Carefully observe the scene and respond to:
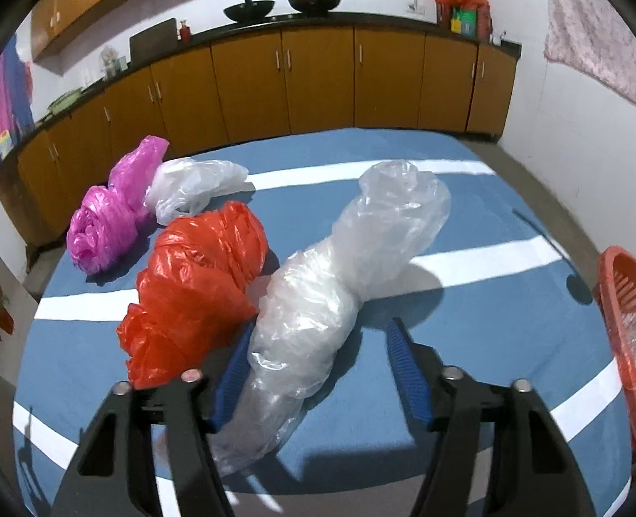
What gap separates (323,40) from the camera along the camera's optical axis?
0.965m

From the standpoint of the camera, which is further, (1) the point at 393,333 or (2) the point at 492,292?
(2) the point at 492,292

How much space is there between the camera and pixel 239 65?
3.353 ft

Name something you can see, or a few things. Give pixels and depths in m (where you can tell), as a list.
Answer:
- pink bag [112, 221]: 0.155 m
- long clear bag [343, 279]
- white tiled wall [580, 125]
- blue white-striped mat [469, 221]: 0.184 m
- small white bag [195, 183]: 0.187 m
- red bag [195, 288]: 0.093 m

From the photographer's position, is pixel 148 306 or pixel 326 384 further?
pixel 326 384

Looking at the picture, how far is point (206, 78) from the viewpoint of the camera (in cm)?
104.0

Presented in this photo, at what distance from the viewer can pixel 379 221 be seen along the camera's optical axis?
0.315ft

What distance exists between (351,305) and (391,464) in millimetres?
79

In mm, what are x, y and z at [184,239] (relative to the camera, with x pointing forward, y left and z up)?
(103, 59, 8)

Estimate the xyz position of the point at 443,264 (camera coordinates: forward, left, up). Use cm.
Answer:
(15.9, -8.5, -0.4)

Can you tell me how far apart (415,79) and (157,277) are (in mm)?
1608

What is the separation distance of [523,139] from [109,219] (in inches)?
79.64

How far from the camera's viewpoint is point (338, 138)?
0.299 meters

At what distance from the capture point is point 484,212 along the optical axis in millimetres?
190

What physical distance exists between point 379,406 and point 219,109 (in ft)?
5.049

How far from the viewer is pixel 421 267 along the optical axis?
0.522 feet

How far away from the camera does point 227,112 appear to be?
3.992ft

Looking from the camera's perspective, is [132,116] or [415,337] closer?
[415,337]
